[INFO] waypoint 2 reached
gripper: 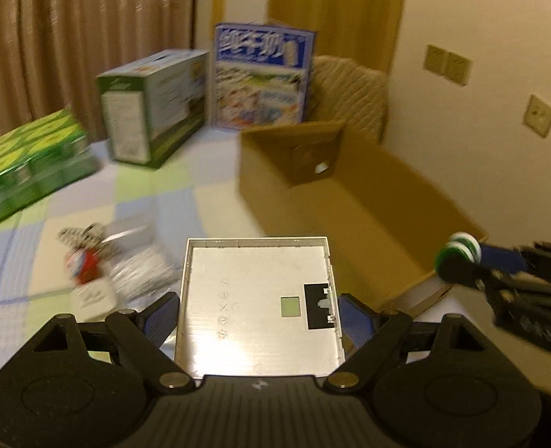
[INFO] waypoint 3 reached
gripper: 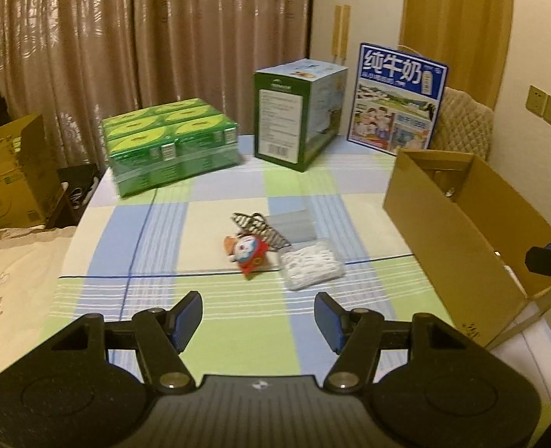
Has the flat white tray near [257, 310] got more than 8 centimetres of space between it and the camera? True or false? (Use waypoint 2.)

true

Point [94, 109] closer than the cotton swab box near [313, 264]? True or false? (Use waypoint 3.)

false

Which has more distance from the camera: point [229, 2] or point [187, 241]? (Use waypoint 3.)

point [229, 2]

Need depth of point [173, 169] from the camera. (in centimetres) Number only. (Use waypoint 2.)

55.2

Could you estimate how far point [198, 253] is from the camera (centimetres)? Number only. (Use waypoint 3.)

41.5

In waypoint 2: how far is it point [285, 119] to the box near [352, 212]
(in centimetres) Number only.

28.9

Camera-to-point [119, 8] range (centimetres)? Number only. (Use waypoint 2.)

90.7

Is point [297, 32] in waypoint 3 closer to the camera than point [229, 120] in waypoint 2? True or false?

false

